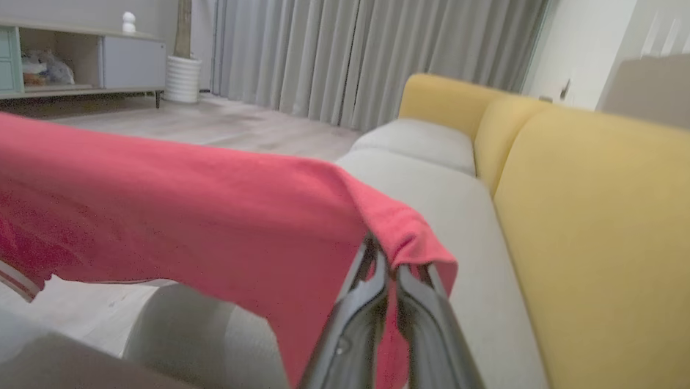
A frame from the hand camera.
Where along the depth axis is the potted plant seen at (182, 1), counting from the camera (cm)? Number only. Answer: 296.4
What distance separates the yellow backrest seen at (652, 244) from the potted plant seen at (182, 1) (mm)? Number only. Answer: 3408
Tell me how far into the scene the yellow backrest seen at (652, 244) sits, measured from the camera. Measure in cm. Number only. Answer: 36.6
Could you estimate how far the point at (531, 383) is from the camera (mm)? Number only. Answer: 421
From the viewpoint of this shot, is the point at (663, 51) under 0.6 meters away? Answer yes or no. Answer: no
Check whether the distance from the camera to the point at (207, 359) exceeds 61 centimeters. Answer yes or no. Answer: no
